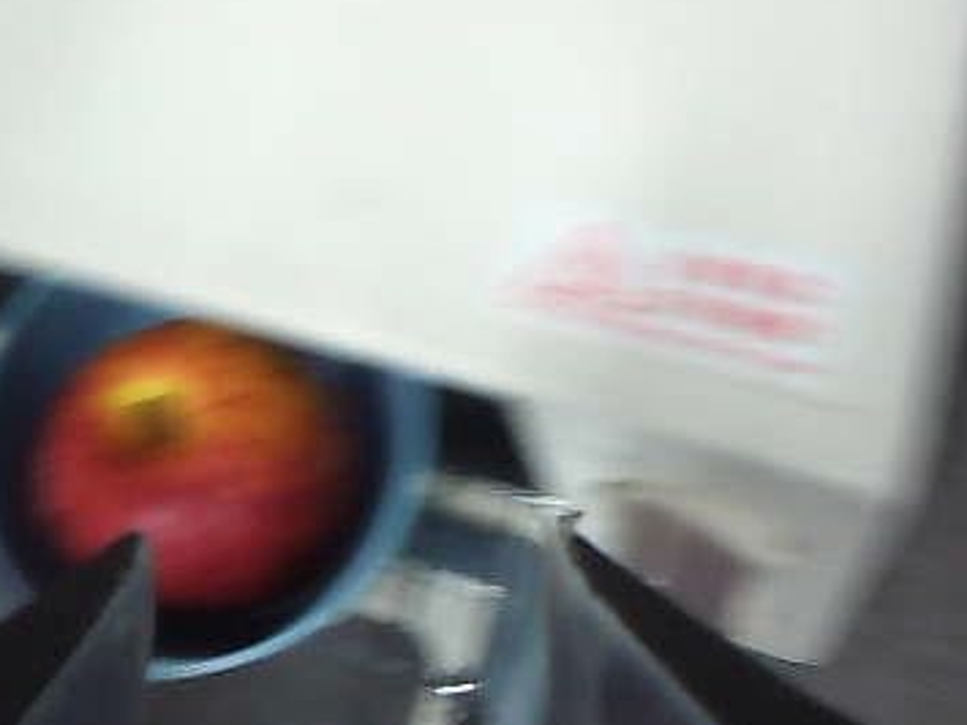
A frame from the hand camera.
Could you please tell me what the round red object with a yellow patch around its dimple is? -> An apple
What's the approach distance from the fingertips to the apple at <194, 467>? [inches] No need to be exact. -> 6 inches in the pointing direction.
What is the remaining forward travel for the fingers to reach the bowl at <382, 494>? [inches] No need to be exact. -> Close to 6 inches.
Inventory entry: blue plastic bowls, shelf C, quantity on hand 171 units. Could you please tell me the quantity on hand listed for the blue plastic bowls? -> The listed quantity on hand is 171 units.
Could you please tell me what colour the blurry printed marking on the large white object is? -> Red or pinkish
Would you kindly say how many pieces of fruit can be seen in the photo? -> Just one
